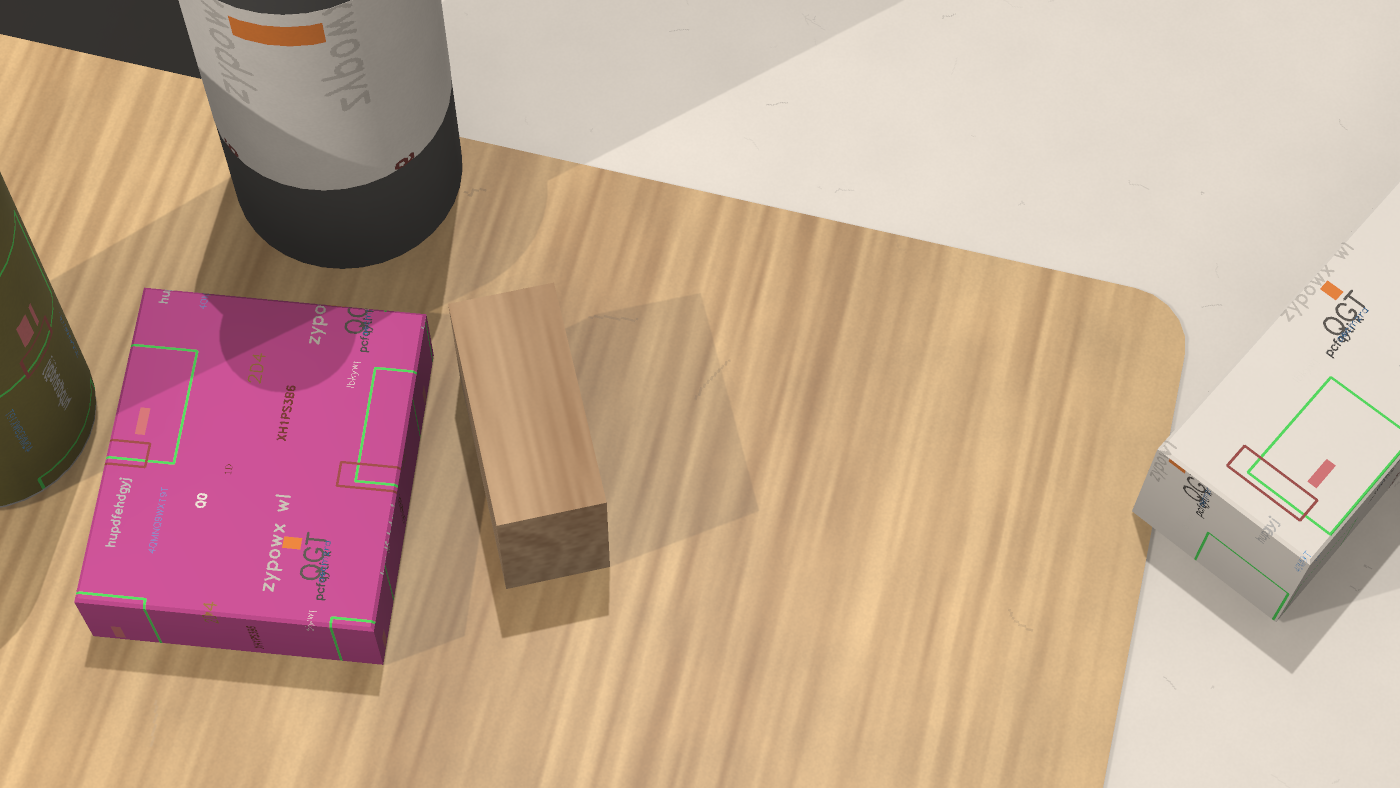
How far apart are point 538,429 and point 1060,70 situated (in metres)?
0.19

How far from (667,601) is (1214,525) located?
13.2 centimetres

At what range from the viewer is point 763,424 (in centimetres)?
64.6

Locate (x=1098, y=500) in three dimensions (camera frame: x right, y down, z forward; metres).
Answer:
(0.099, 0.026, 0.638)

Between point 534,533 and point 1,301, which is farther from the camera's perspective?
point 534,533

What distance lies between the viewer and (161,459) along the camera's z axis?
61.3cm

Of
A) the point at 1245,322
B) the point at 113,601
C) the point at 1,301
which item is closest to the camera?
the point at 1,301

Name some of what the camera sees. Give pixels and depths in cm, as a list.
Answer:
- block [531, 435]: 60.0 cm

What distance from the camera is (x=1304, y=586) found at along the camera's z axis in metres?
0.62

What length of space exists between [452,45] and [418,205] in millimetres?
64

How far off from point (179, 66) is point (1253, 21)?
2.813 feet

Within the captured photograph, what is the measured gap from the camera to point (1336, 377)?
610 mm

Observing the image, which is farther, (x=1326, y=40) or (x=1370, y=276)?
(x=1326, y=40)

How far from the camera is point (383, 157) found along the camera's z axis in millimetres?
622

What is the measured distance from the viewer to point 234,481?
611mm

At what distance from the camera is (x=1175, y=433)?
60.4cm

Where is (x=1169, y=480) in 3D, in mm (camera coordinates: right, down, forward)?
(112, 21, 610)

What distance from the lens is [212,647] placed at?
0.62 metres
